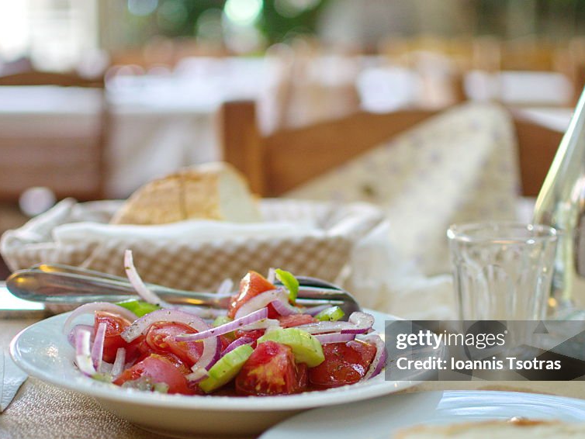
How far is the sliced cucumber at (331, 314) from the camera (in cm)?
62.4
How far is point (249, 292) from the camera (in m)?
0.608
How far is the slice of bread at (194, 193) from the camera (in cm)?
104.0
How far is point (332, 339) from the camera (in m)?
0.559
